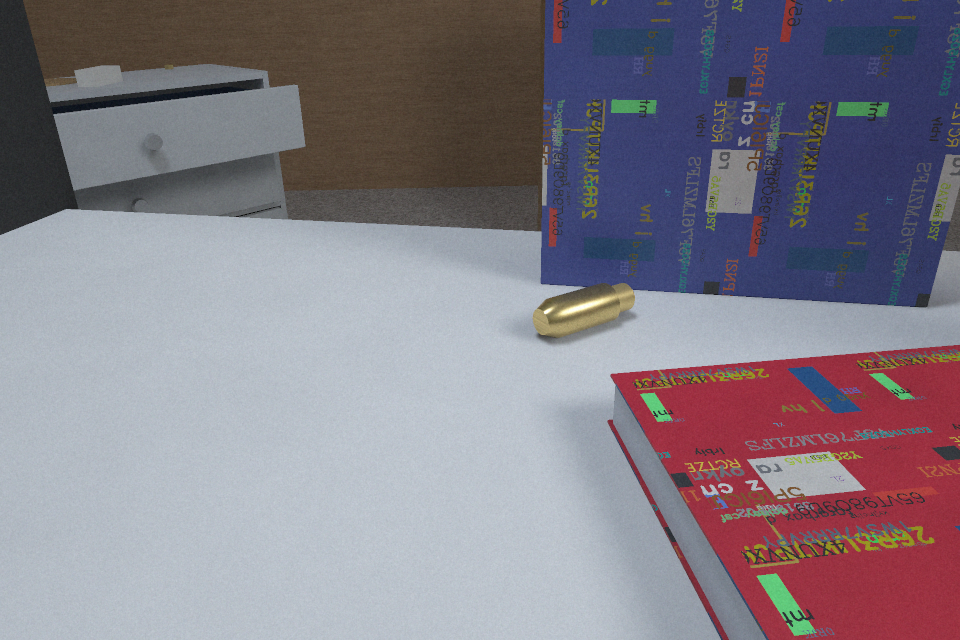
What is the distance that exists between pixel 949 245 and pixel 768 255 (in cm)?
241.9

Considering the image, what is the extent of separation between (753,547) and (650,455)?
52 mm

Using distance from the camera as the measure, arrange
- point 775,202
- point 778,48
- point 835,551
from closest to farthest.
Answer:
point 835,551, point 778,48, point 775,202

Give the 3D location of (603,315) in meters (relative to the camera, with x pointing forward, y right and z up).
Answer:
(0.337, 0.058, 0.002)

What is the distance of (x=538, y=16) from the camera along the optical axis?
9.312 feet

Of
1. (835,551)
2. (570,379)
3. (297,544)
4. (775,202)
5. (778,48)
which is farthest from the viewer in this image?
(775,202)

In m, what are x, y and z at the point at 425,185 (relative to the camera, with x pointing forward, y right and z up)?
(3.126, -0.238, 0.587)

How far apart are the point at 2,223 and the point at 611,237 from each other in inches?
16.53

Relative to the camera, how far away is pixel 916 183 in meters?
0.33

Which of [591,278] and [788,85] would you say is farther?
[591,278]

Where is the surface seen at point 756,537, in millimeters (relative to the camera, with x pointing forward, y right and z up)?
(184, 71, -56)

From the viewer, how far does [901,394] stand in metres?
0.24

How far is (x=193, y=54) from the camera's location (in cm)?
289.3

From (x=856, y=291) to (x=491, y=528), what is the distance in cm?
24.6

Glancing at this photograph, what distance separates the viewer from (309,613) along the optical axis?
19.1cm

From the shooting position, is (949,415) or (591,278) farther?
(591,278)

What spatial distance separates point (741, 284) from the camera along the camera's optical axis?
372mm

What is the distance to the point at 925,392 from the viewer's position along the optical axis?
246mm

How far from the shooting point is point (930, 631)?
6.18 inches

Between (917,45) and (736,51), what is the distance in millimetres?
75

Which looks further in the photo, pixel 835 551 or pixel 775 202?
pixel 775 202

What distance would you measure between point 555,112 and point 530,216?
238.5 cm

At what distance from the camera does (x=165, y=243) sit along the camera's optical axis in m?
0.47
